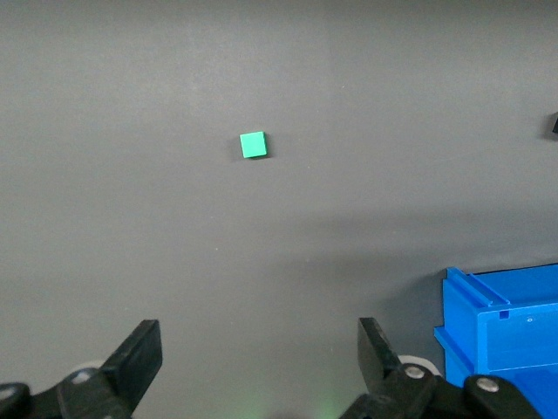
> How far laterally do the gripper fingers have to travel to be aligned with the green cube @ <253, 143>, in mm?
Left 34 millimetres
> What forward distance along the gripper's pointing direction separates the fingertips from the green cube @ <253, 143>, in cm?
36.9 centimetres
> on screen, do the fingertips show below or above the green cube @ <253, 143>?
Below
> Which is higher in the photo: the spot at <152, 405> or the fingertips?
The fingertips
